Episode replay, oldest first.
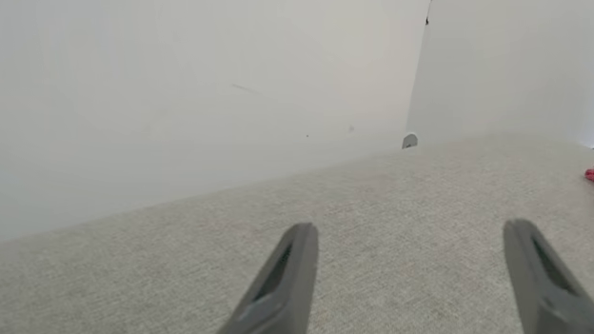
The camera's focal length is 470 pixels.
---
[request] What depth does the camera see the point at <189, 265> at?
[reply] 24.9 cm
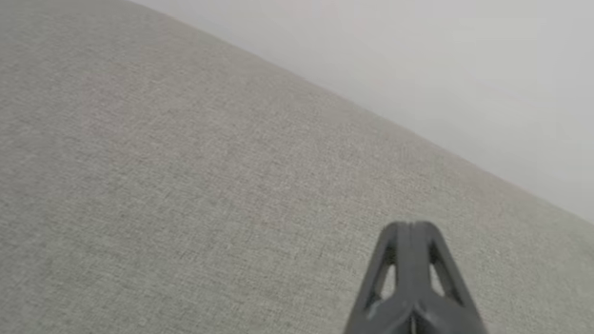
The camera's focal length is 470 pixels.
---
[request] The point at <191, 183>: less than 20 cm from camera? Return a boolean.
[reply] false
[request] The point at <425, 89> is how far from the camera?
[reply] 60.8 cm
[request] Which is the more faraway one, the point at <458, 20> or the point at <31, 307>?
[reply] the point at <458, 20>
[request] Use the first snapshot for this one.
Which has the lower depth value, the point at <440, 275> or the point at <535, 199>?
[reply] the point at <440, 275>
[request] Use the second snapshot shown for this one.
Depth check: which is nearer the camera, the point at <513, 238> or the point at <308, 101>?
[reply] the point at <513, 238>
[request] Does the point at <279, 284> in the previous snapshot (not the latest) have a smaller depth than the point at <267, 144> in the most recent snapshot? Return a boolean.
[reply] true
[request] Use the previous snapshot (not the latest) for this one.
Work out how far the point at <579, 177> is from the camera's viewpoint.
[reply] 36.3 cm
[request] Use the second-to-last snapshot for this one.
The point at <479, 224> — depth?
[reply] 28.6 cm
